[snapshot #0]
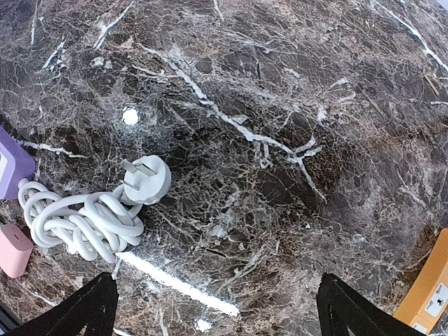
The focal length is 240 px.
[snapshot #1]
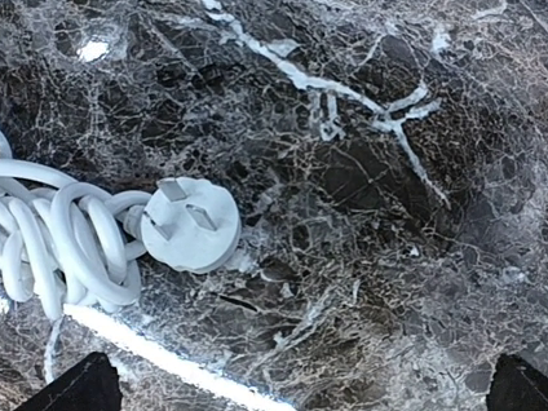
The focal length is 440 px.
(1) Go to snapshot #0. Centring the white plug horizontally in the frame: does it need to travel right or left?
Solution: right
